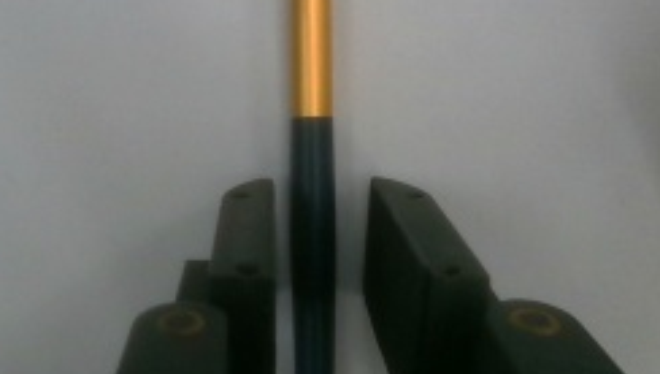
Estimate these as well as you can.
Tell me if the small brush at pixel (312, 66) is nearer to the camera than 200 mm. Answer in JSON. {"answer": true}
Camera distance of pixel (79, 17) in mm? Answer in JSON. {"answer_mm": 105}
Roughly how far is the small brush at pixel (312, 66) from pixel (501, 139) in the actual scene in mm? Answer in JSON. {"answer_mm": 44}
